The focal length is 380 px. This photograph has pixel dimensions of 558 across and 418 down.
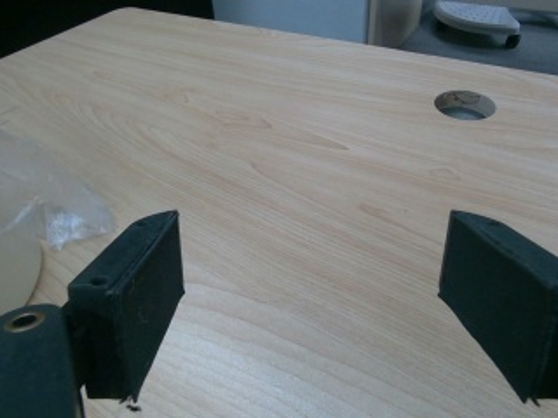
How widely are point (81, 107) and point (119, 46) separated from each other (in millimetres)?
155

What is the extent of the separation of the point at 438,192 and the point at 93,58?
44.2cm

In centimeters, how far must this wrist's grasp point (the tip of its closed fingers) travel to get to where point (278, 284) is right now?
10.9

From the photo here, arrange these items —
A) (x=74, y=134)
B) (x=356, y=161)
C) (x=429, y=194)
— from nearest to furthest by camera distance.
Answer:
(x=429, y=194)
(x=356, y=161)
(x=74, y=134)

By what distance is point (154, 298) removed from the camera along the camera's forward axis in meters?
0.079

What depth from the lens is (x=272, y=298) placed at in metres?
0.209

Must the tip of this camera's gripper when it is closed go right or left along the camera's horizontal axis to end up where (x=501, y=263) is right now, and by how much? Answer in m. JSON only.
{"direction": "right", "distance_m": 0.036}

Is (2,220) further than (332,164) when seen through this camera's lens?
No

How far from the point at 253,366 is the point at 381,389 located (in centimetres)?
6.0

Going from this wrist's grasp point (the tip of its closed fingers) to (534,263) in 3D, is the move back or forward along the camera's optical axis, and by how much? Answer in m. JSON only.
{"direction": "back", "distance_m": 0.041}

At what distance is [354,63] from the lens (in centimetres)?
39.6

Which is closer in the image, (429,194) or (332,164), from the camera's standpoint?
(429,194)

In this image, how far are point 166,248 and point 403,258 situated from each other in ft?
0.546

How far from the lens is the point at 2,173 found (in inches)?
7.48

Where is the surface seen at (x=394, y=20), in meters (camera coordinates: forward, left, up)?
(1.591, -0.491, 0.800)

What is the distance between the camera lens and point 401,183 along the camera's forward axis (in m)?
0.262

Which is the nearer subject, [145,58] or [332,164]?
[332,164]

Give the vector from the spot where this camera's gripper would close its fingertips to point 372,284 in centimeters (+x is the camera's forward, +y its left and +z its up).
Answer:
(9.6, -4.2, -3.5)

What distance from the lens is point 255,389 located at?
17.6 centimetres

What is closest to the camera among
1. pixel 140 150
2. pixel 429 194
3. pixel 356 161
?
pixel 429 194

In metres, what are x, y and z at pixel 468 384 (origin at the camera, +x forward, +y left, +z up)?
(0.168, -0.085, -0.078)

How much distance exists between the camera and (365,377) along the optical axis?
0.574 feet

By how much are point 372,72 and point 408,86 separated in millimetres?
45

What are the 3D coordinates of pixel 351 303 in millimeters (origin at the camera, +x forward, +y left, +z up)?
(202, -39, -51)

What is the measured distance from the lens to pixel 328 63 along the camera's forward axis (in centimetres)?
40.2

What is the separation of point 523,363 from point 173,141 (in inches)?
11.84

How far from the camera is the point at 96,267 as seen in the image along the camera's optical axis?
70mm
